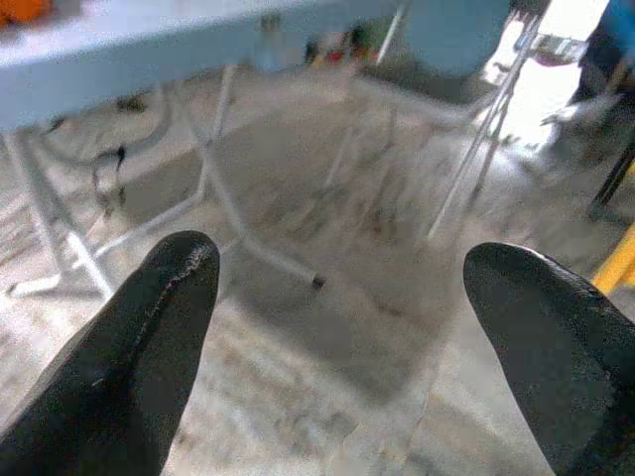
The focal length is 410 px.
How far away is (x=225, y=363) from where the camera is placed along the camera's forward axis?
0.92 meters

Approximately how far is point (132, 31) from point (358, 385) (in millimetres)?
796

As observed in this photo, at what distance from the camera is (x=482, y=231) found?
1.30 m

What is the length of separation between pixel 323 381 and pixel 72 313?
0.65m

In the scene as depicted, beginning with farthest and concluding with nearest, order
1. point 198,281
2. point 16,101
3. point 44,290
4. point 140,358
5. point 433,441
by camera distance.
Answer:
point 44,290, point 433,441, point 16,101, point 198,281, point 140,358

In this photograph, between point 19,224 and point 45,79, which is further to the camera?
point 19,224

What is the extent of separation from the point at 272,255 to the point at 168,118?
41.1 centimetres

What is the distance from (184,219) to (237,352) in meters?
0.52

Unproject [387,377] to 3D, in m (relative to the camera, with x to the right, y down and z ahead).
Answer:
(0.152, 0.320, 0.915)

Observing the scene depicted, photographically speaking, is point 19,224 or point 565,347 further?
point 19,224

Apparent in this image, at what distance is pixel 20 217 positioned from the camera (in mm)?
1268

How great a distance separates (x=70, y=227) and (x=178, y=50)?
22.45 inches

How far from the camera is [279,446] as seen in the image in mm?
801

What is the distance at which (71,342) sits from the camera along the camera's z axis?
0.06 m

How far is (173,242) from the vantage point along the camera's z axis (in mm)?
90

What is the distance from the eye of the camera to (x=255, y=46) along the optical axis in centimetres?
40.1

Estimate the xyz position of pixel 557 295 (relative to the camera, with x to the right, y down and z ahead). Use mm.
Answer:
(43, 11, 73)

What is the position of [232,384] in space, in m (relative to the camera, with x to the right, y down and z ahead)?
(-0.194, 0.325, 0.888)

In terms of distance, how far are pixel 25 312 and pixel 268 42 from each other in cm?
98.8

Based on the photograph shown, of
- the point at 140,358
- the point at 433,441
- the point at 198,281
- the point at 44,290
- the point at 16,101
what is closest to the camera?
the point at 140,358

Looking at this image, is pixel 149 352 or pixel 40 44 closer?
pixel 149 352

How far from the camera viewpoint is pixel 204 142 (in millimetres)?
922

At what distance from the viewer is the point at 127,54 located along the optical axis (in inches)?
12.25
